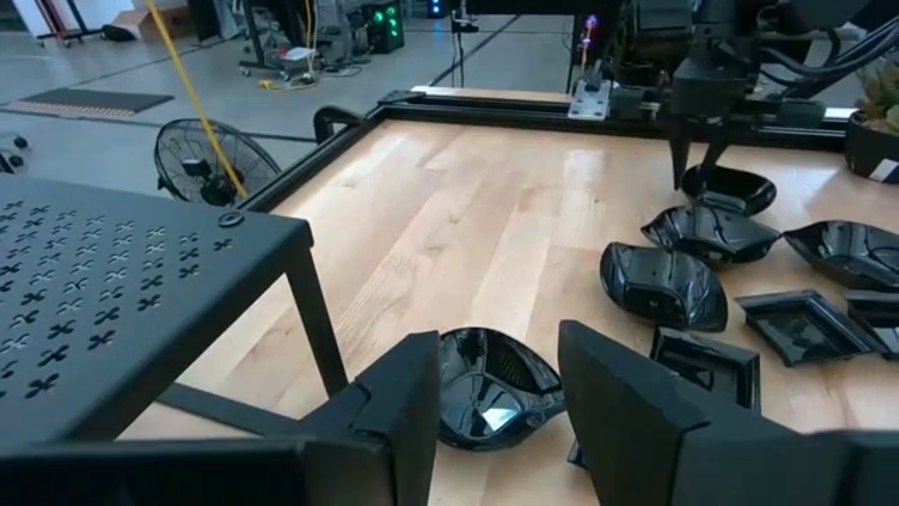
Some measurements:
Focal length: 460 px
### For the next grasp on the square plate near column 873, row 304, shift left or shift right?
The square plate near column 873, row 304? right.

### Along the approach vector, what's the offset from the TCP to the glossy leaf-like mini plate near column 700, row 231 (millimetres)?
That'd be 263mm.

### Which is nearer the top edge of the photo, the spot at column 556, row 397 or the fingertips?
The fingertips are nearer the top of the photo than the spot at column 556, row 397.

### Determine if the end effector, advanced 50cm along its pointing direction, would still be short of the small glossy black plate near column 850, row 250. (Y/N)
N.

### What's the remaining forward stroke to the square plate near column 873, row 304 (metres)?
0.200m more.

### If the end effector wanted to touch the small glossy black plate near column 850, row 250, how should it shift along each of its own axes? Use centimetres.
The gripper should go 31.0cm right, 6.4cm down and 24.8cm forward.

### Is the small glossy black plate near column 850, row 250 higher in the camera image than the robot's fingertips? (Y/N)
Y.

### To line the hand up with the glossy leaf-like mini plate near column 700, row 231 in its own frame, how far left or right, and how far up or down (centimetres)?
The gripper should go 19.3cm right and 5.2cm down.

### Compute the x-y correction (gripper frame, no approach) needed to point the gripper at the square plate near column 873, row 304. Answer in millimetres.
The alignment correction needed for the square plate near column 873, row 304 in the tool frame is 293mm right and 88mm down.

